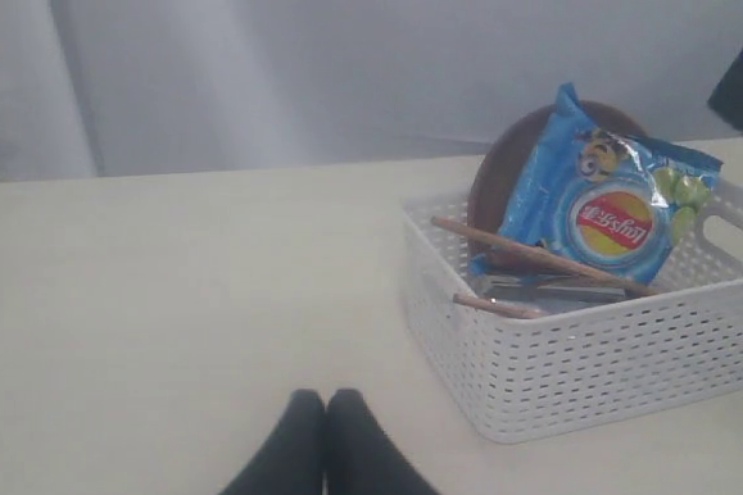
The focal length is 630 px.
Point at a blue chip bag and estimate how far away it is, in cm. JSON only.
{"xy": [607, 199], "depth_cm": 39.7}
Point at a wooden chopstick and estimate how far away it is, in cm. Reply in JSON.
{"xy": [530, 253], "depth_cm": 39.5}
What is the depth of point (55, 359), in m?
0.432
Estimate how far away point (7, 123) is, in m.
0.723
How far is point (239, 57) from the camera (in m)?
0.734
